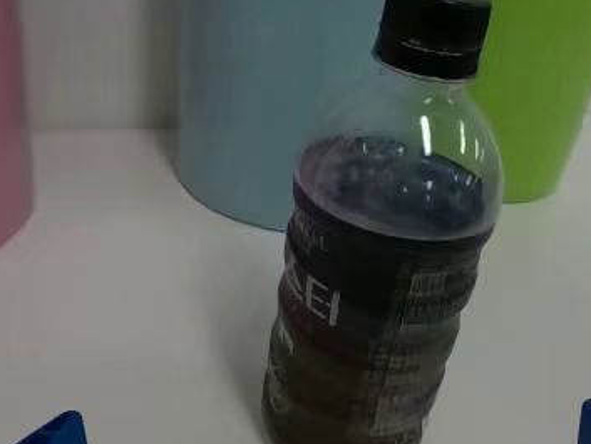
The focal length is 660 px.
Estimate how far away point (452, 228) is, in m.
0.196
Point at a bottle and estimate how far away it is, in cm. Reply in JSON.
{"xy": [392, 211], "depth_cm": 19.2}
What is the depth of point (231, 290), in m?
0.349
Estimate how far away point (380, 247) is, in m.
0.195
